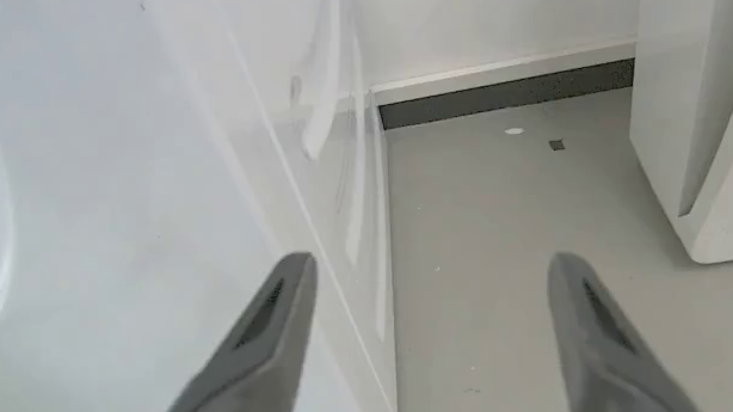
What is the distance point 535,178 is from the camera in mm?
711

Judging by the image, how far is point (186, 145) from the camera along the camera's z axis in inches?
9.05

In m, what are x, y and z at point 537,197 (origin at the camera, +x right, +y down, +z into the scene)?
(0.204, -0.011, 0.685)

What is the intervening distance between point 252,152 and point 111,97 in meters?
0.061

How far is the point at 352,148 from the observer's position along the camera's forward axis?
0.527m

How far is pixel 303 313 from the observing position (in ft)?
0.324

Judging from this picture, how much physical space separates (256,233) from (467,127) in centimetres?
60.5

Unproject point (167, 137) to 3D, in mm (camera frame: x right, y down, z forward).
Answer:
(-74, -25, 228)

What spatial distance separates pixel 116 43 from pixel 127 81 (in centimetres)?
1.4

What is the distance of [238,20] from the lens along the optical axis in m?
0.275

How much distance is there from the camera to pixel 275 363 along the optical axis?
0.276ft

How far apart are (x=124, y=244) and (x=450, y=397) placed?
353 mm

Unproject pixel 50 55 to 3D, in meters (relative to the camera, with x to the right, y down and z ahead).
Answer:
(-0.105, -0.050, 0.206)

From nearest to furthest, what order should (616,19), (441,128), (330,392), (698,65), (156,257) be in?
(156,257), (330,392), (698,65), (616,19), (441,128)

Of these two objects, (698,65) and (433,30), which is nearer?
(698,65)

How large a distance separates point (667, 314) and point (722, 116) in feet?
0.623

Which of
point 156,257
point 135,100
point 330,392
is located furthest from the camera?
point 330,392

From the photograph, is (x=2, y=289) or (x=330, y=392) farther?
(x=330, y=392)

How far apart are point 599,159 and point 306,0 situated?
430mm

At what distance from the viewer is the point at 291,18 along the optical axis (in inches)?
15.34

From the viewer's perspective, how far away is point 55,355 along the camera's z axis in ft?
1.059

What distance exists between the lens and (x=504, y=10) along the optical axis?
739 millimetres

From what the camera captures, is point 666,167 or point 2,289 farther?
point 666,167
